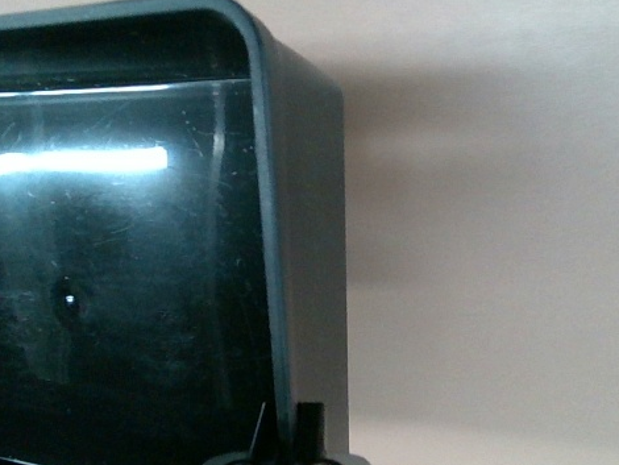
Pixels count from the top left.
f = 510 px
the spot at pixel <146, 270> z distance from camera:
25.1 centimetres
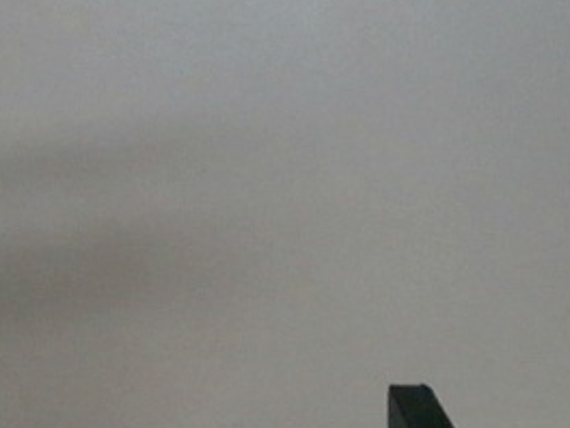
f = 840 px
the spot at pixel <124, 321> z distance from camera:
64.4 centimetres
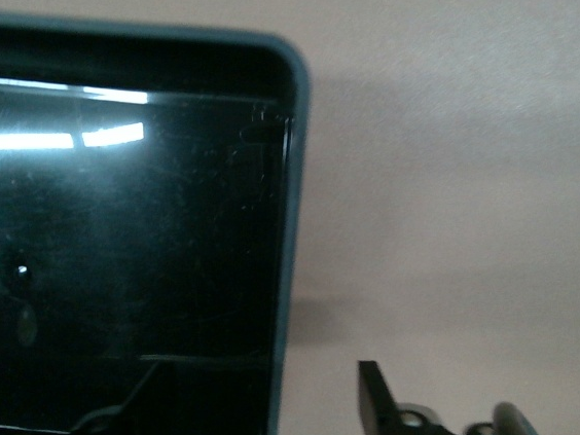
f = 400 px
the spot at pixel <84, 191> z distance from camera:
22.0 centimetres
